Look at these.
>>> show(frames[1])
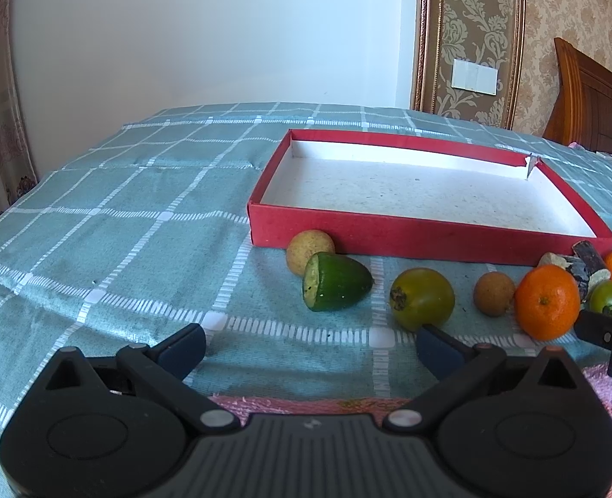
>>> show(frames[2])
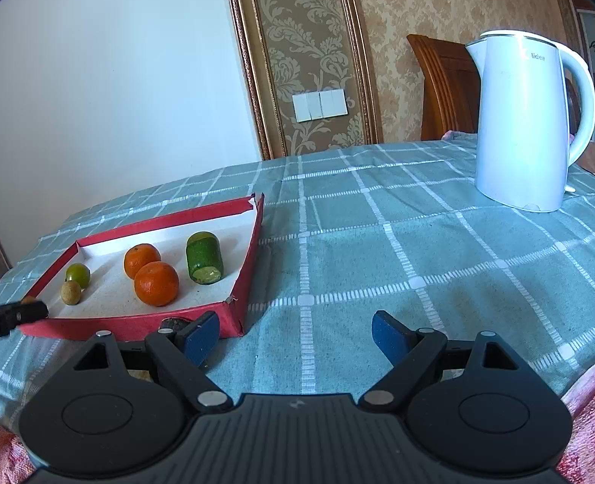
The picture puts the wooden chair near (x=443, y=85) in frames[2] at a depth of eight hundred ten millimetres.
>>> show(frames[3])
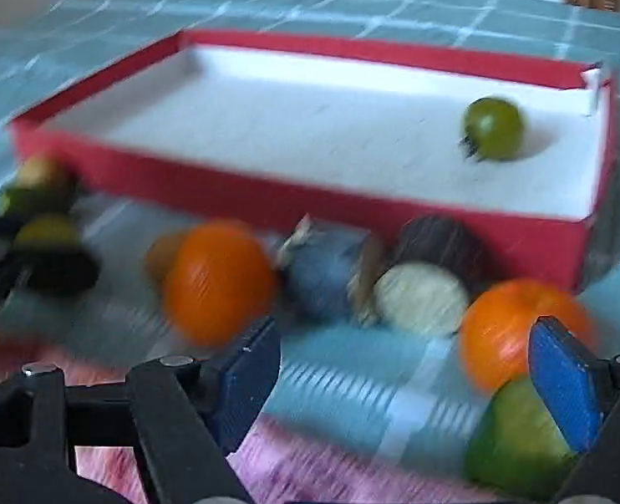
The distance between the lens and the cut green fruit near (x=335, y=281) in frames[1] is one hundred sixty-one millimetres.
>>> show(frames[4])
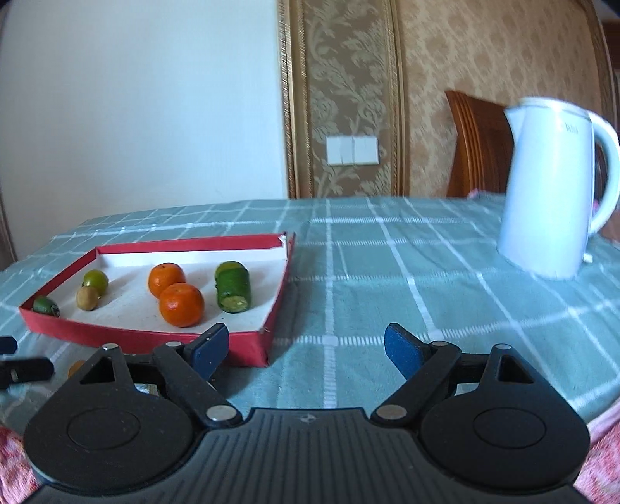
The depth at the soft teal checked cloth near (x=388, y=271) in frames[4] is three hundred twenty-nine millimetres.
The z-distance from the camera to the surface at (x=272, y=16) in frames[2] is six hundred forty-seven millimetres.
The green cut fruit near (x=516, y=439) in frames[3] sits one hundred forty-nine millimetres from the camera.
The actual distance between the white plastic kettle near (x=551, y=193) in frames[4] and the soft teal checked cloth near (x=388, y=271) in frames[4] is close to two hundred thirty-nine millimetres.
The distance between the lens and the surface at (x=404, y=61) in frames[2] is eight hundred fifty-five millimetres.
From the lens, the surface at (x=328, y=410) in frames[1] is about one hundred twenty-three millimetres away.
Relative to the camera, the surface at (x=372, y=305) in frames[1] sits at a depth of one hundred seventy-seven millimetres.
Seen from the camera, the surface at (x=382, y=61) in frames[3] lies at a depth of four hundred two millimetres.
